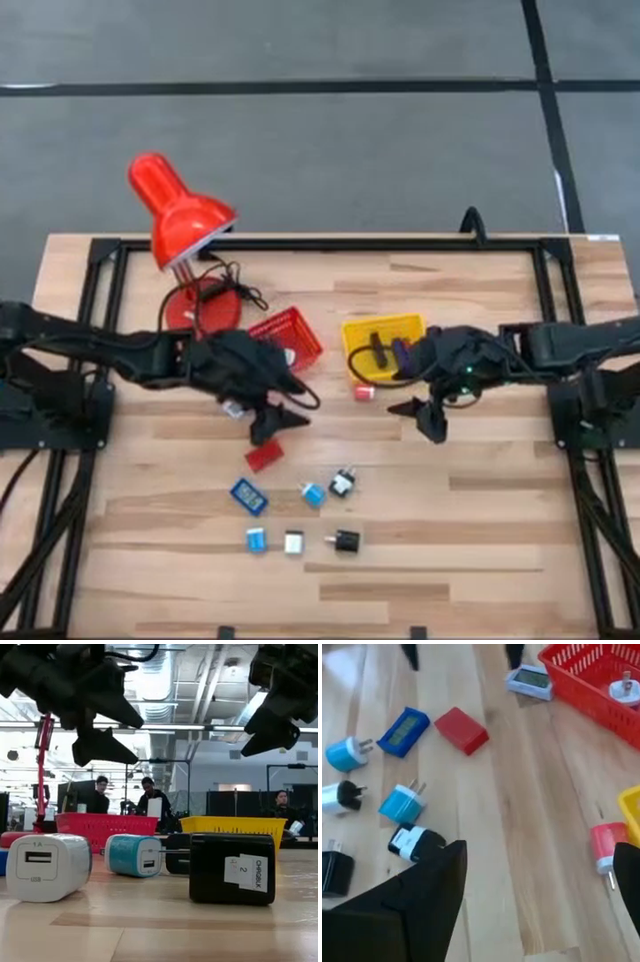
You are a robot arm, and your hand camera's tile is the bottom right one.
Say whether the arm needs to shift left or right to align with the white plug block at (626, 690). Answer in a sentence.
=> For alignment with the white plug block at (626, 690), the direction of travel is right.
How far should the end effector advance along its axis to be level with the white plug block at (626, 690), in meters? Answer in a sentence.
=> Projected onto the approach axis, the distance from the fingertips to the white plug block at (626, 690) comes to 0.201m.
